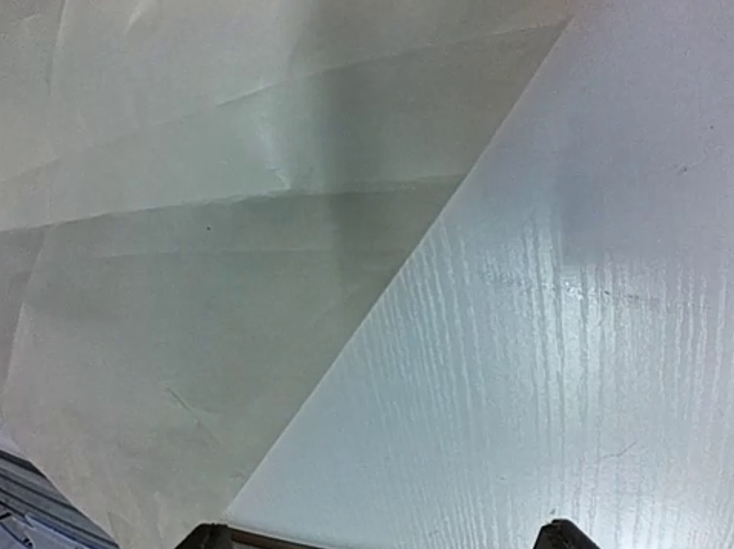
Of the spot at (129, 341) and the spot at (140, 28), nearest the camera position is the spot at (140, 28).
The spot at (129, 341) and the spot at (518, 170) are 0.181 metres apart.
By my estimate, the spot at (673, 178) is 0.117 metres from the camera.
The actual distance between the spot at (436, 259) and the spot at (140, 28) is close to 0.122 metres.
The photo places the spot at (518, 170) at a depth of 0.132 metres.
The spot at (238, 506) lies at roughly 0.253 metres from the camera.
